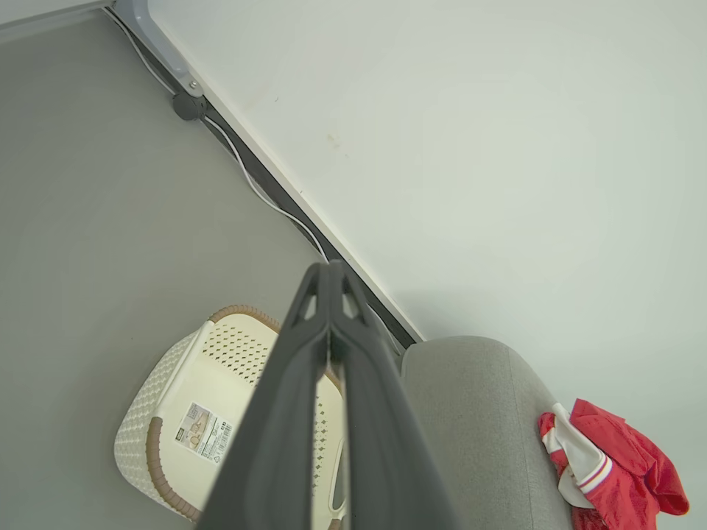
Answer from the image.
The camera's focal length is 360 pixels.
| the surface at 389,325 minus the surface at 550,211 depth | 26 centimetres |
| viewer distance to the surface at 570,387 | 97 centimetres |
| 3D dist the surface at 389,325 to the surface at 570,387 | 50 centimetres |
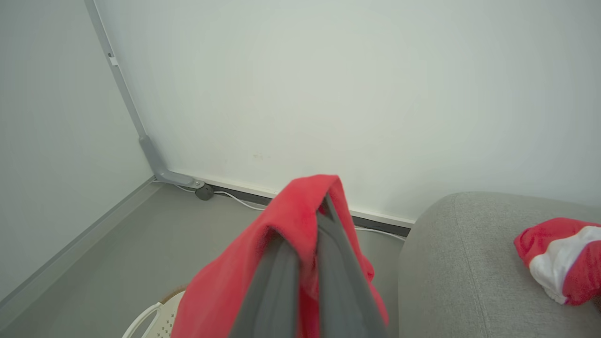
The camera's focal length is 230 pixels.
| viewer distance to the surface at 254,152 | 67 centimetres |
| 3D dist the surface at 254,152 to the surface at 482,42 | 54 centimetres |
